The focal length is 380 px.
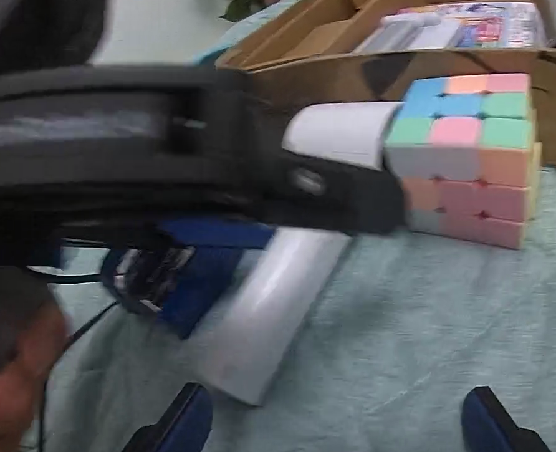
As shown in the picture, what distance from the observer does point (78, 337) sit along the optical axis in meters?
0.251

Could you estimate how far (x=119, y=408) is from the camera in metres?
0.184

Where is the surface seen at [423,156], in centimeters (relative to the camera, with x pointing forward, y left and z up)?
(14.5, -5.7, 2.9)

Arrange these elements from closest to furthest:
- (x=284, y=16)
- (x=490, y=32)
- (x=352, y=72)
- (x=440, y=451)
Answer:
(x=440, y=451) → (x=352, y=72) → (x=490, y=32) → (x=284, y=16)

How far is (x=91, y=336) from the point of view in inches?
9.60

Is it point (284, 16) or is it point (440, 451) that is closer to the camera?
point (440, 451)

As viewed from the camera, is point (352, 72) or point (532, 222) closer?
point (532, 222)

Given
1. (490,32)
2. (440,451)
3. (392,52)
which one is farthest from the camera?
(490,32)

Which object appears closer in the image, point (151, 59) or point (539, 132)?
point (539, 132)

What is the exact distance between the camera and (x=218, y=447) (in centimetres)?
14.2

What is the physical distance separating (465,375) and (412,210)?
0.264 feet

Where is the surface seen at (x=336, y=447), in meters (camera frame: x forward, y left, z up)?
(0.121, -0.020, -0.080)

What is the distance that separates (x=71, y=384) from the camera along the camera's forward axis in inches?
8.67

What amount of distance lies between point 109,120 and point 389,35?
0.729 feet

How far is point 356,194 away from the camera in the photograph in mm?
104

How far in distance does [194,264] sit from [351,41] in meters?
0.198

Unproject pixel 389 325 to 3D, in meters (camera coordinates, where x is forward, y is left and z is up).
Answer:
(0.149, -0.045, -0.040)

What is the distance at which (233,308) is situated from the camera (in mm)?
159

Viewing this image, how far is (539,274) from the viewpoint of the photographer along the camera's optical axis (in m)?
0.130

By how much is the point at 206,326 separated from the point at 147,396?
0.051 metres

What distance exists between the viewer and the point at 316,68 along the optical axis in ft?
0.680

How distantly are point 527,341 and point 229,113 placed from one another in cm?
12.6

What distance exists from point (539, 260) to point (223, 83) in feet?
0.465
